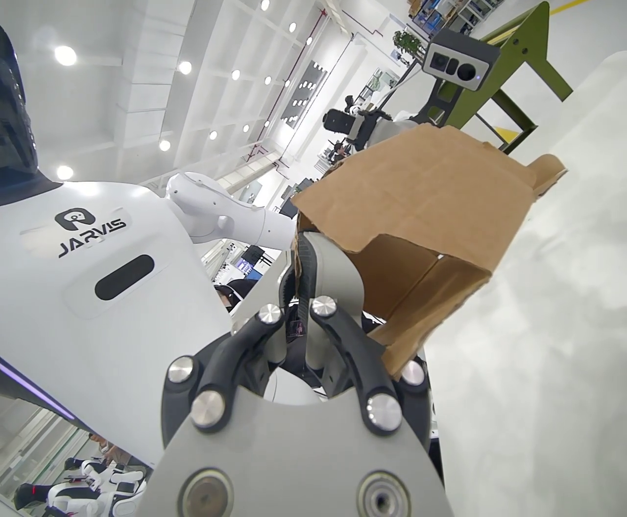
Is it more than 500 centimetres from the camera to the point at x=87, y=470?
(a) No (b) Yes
(a) No
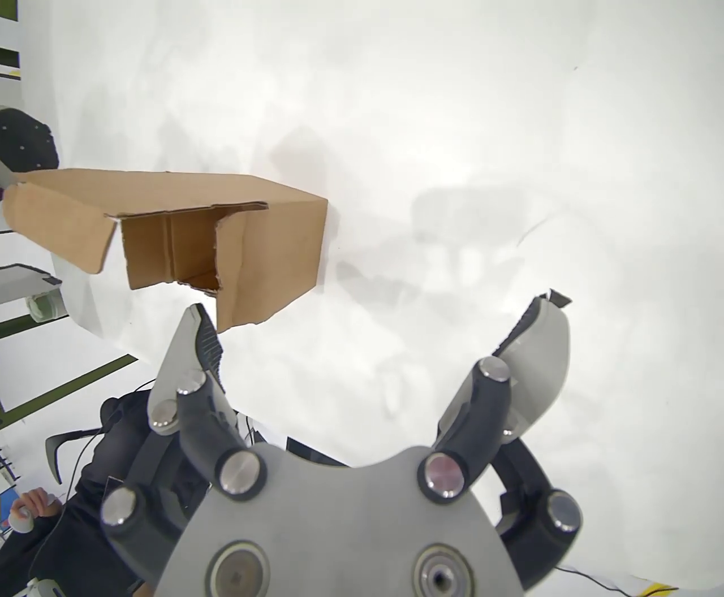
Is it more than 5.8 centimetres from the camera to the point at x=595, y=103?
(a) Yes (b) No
(a) Yes
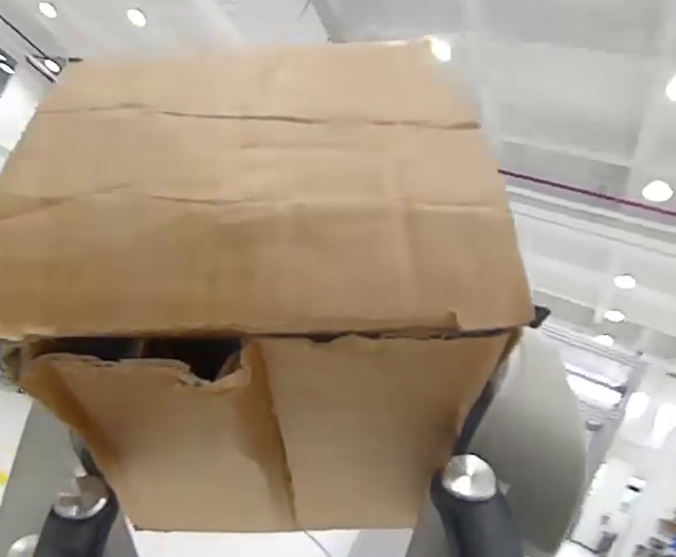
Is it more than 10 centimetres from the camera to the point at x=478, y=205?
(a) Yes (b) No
(b) No
